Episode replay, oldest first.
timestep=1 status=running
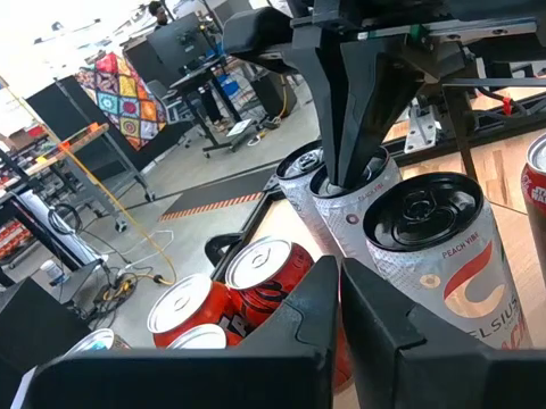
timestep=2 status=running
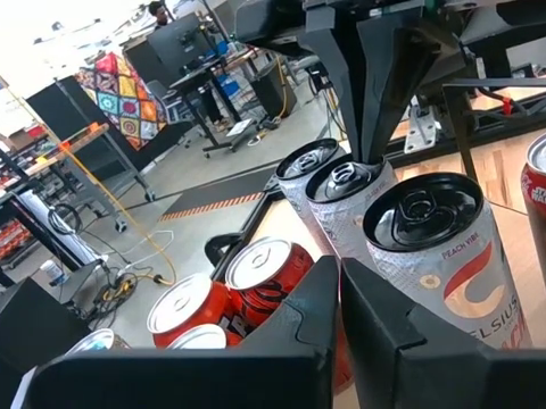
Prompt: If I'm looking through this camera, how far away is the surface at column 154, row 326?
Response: Around 10.4 inches

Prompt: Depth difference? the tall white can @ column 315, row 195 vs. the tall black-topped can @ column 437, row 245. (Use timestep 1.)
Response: Around 3.3 inches

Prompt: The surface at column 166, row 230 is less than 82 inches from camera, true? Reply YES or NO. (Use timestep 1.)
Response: NO

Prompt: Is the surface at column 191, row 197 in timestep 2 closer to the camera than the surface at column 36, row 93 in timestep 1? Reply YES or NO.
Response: YES

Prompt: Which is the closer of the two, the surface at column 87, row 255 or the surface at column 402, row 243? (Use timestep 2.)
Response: The surface at column 402, row 243

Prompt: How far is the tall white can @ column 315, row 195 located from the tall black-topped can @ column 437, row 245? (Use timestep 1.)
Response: Around 3.7 inches

